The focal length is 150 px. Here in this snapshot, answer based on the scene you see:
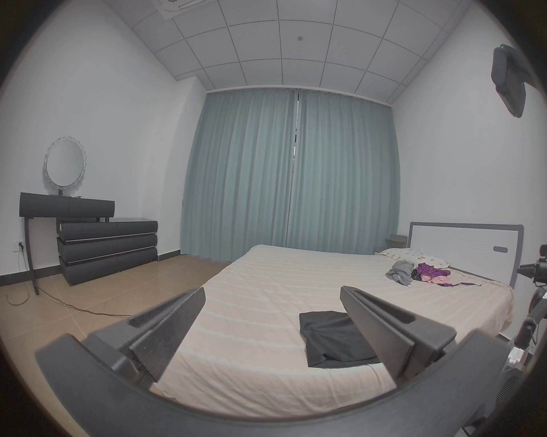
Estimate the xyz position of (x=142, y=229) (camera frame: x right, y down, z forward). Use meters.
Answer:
(-1.583, 0.130, 1.436)

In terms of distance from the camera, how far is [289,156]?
77.19 inches

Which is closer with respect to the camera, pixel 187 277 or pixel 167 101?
pixel 187 277

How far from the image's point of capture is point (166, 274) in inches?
53.76

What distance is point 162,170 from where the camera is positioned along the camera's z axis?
1663 mm

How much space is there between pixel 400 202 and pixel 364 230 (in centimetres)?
76.1

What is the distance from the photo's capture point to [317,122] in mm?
1929

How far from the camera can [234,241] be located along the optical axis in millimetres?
2041

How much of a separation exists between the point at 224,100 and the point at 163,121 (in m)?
1.071

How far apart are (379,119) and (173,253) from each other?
3946 millimetres

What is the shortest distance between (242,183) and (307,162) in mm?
954

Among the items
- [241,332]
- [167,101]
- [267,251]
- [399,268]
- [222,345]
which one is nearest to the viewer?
[222,345]

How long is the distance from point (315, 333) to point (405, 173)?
2.481m

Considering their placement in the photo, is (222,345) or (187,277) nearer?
(222,345)

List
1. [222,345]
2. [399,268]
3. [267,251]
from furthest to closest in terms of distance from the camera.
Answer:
[267,251]
[399,268]
[222,345]

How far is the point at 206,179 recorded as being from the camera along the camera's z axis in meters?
2.074

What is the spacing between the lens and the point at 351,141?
1886 millimetres

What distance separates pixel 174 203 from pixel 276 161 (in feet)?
5.254

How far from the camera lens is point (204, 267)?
5.883 feet

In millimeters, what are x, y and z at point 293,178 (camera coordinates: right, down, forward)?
(275, -552, 1960)

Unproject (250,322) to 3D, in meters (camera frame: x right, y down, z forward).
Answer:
(-0.069, 0.317, 0.392)

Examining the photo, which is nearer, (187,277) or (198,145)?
(187,277)

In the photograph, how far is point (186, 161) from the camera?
6.681ft
